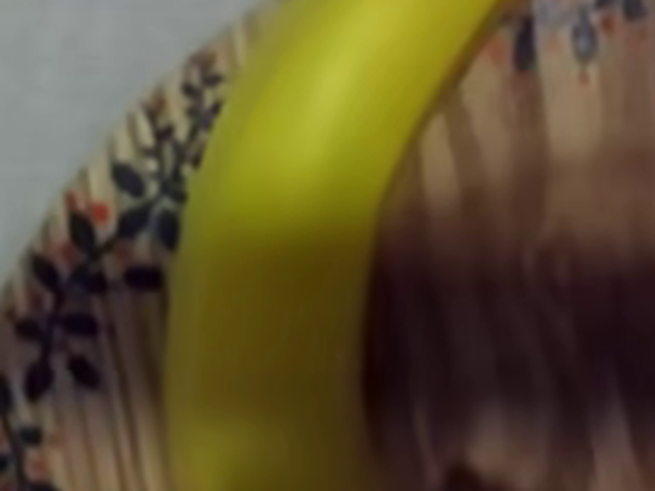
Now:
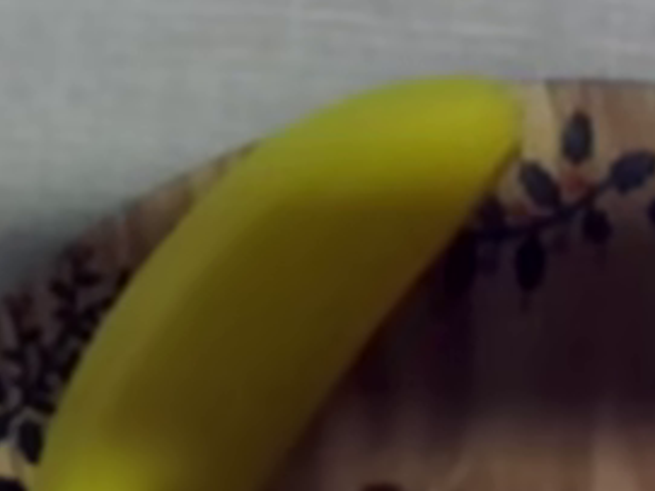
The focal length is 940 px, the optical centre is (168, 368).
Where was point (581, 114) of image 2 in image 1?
out of view
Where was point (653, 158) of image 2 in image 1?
out of view
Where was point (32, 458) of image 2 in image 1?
[169, 240]
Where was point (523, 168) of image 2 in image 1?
out of view
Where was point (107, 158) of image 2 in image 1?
out of view
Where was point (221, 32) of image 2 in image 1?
out of view
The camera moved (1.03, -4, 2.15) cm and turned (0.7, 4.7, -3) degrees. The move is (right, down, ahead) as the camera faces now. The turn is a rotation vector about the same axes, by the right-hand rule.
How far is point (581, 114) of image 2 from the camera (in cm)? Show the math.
Same point in image 1: out of view, so can't triangulate
Depth by eye: about 13.9 cm
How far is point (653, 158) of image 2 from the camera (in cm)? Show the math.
Same point in image 1: out of view, so can't triangulate
Depth by eye: about 13.7 cm
